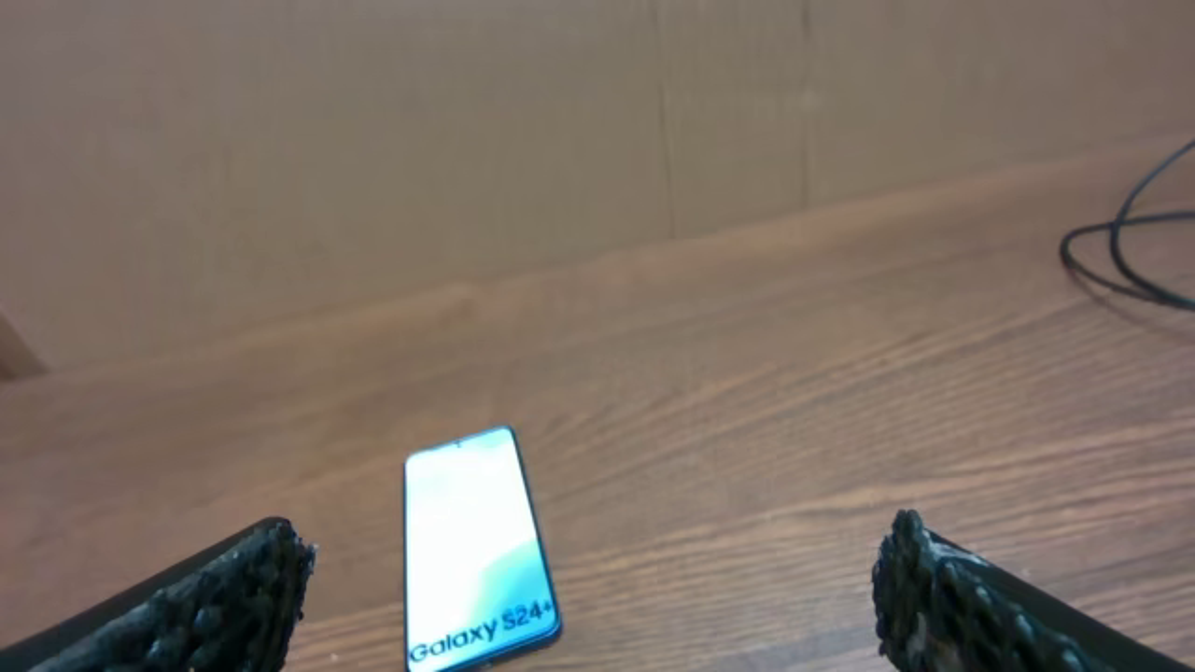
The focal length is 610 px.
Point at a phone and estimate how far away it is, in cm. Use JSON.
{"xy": [482, 609], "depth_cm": 29.9}
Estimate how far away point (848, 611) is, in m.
0.28
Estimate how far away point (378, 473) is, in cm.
41.1
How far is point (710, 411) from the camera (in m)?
0.41
